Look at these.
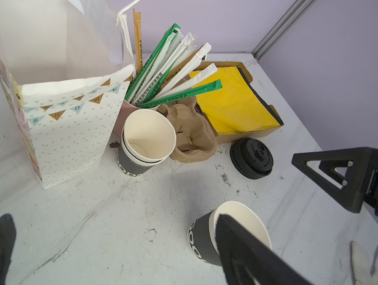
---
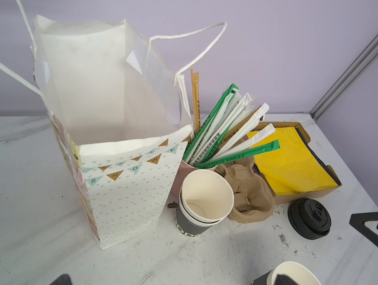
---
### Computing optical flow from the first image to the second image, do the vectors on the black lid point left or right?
Right.

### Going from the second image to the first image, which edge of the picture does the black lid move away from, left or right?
Right.

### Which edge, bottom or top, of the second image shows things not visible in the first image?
Top.

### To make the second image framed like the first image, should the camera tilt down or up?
Down.

